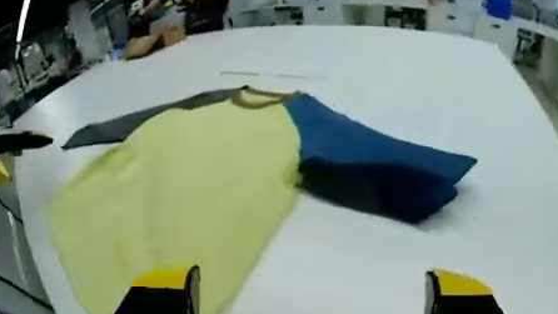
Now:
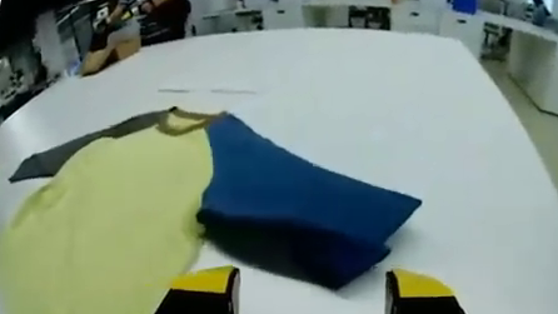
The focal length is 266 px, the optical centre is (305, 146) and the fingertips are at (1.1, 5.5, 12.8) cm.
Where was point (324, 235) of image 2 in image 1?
[406, 180]
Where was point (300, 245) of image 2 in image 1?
[386, 190]
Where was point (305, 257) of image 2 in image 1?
[390, 200]
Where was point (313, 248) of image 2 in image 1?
[396, 192]
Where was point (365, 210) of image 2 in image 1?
[434, 165]
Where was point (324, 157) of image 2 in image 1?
[391, 129]
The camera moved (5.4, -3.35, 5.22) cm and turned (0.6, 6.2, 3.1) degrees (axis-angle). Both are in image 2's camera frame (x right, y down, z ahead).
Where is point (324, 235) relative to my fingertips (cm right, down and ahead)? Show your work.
In image 1: (406, 180)
Lens distortion: small
Without the rotation = (406, 180) rotated by (-0.6, -6.2, -3.1) degrees = (376, 177)
Disparity in y = 177 - 235 = -58 px
Pixels from centre = 177 - 146 = 31 px
Depth = (focal length · move down - pixels from centre · move ahead) / disparity = (266 · (-3.35) - 31 · 5.22) / (-58) = (-891.1 - 161.82) / (-58) = -1052.92 / (-58) = 18.2 cm
Right of the camera ≈ 1.3 cm
Down from the camera ≈ 6.3 cm
Offset = (right, down, depth) - fingertips = (1.3, 6.3, 18.2) - (1.1, 5.5, 12.8) = (0.2, 0.8, 5.4) cm
Would the fingertips close on that exact spot? no
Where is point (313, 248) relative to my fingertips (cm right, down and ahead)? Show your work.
In image 1: (396, 192)
Lens distortion: small
Without the rotation = (396, 192) rotated by (-0.6, -6.2, -3.1) degrees = (367, 189)
Disparity in y = 189 - 248 = -59 px
Pixels from centre = 189 - 146 = 43 px
Depth = (focal length · move down - pixels from centre · move ahead) / disparity = (266 · (-3.35) - 43 · 5.22) / (-59) = (-891.1 - 224.46) / (-59) = -1115.56 / (-59) = 18.9 cm
Right of the camera ≈ 0.6 cm
Down from the camera ≈ 7.6 cm
Offset = (right, down, depth) - fingertips = (0.6, 7.6, 18.9) - (1.1, 5.5, 12.8) = (-0.5, 2.1, 6.1) cm
Would the fingertips close on that exact spot? no
